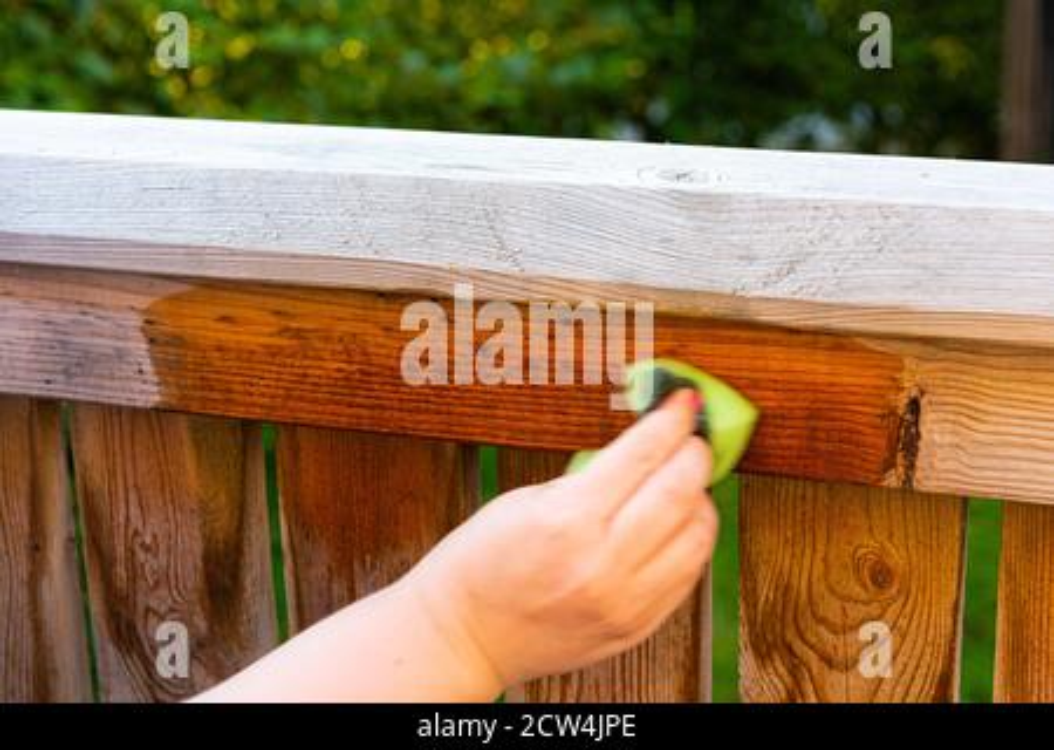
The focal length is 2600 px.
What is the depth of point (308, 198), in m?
1.533
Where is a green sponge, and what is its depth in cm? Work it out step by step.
Position in the image: (713, 418)
Edge pixels: (626, 390), (753, 430)
Size in pixels = √((753 − 626)² + (430 − 390)²) = 133 px
Real size ≈ 7.5 cm
Distance = focal length × real size ÷ size in pixels = 2600 × 7.5 ÷ 133 = 146.6 cm
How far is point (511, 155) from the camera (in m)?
1.557
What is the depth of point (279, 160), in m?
1.555
